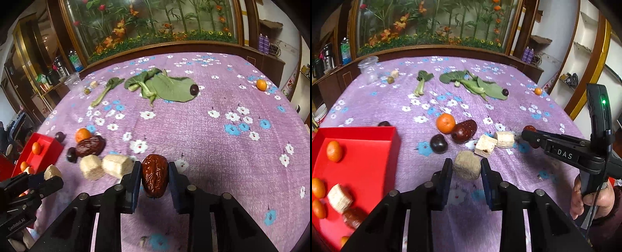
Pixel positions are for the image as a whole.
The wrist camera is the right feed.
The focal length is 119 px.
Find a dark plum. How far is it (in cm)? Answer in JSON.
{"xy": [439, 143], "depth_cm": 16.6}
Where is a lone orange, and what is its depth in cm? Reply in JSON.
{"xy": [538, 91], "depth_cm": 41.3}
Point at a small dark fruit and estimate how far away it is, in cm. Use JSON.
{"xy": [505, 91], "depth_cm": 33.7}
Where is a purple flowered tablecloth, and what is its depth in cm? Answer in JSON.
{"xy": [505, 116], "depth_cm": 26.9}
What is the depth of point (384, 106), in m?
0.223
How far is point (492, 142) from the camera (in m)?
0.171
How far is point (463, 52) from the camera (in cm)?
106.7
